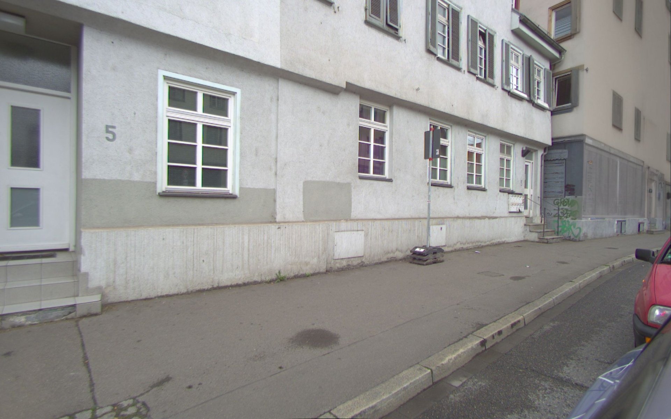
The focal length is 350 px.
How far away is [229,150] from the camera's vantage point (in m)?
5.62

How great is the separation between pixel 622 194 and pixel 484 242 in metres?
9.22

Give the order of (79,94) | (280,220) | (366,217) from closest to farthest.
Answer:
1. (79,94)
2. (280,220)
3. (366,217)

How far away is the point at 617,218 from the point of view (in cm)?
1432

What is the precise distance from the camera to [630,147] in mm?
14943

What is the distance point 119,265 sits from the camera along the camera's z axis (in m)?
4.42

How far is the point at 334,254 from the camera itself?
6.73 metres

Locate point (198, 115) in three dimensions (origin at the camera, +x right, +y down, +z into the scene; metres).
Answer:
(-2.01, -1.32, 5.27)

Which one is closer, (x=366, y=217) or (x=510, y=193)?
(x=366, y=217)

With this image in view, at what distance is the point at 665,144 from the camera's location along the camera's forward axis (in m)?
16.7

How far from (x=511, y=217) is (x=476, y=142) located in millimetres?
3021

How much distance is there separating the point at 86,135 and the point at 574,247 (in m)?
12.5

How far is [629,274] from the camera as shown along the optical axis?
24.4 ft

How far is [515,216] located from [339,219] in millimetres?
7999

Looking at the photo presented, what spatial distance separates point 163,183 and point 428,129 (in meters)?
5.69

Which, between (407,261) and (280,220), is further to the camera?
(407,261)

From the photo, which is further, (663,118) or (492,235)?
(663,118)

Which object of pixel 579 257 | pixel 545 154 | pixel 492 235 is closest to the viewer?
pixel 579 257

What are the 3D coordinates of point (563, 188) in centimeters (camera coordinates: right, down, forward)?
(931, -68, 1390)

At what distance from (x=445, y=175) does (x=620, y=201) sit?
10.8m

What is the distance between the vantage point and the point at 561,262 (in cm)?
814

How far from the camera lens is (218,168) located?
18.1 ft

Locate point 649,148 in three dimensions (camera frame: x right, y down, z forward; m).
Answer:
(14.50, -2.52, 15.82)
